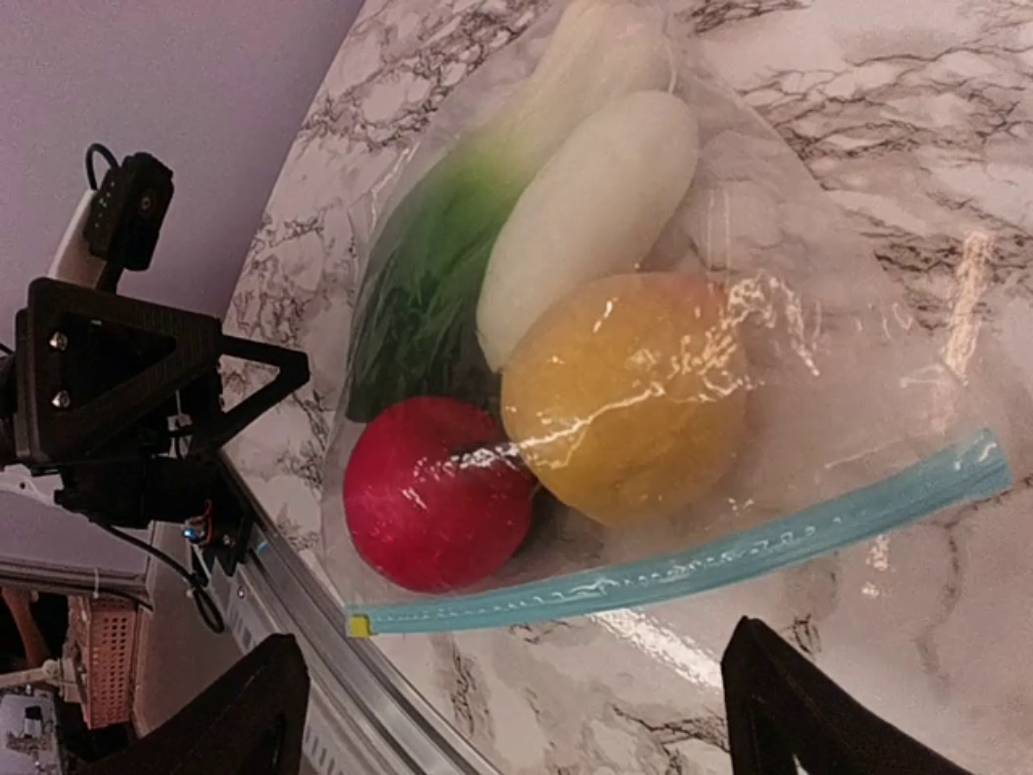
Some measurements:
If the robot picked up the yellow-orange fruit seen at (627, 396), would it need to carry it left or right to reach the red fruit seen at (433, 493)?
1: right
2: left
2: left
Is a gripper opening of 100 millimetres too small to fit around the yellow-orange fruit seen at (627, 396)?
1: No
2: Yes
1: No
